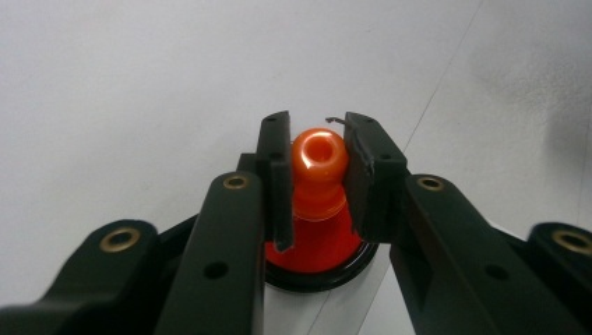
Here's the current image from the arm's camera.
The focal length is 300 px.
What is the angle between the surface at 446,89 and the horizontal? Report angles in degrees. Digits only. 0
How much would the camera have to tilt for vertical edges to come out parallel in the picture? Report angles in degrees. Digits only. 59
